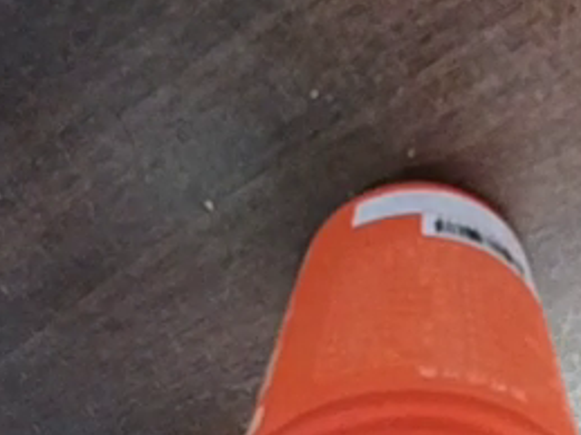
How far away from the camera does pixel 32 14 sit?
18.0 cm

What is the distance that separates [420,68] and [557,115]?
33 mm

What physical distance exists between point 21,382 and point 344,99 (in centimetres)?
12.6

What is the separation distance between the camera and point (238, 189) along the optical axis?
181 mm

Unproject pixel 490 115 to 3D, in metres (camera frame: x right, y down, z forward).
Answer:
(0.045, -0.023, 0.164)

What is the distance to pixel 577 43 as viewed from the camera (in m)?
0.15

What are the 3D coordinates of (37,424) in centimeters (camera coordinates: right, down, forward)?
(-7.7, 6.2, 21.5)

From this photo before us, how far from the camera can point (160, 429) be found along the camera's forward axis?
20.5cm

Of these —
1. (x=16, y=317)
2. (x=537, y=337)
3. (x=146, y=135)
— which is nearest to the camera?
(x=537, y=337)

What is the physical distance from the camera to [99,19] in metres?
0.18

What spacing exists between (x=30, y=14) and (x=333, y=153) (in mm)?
85

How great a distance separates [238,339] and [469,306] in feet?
0.30

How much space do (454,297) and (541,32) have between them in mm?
75

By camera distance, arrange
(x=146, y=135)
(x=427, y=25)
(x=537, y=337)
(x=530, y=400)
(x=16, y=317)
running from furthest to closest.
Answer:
(x=16, y=317), (x=146, y=135), (x=427, y=25), (x=537, y=337), (x=530, y=400)

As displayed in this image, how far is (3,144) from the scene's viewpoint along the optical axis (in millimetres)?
192

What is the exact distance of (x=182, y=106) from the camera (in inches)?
7.02

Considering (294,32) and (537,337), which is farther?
(294,32)

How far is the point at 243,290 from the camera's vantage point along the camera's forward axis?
188 millimetres

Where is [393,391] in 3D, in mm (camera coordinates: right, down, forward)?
(12, 21, 90)

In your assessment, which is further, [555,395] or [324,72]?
[324,72]

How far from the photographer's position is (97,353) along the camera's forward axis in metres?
0.20

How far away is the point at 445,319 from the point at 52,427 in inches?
5.93
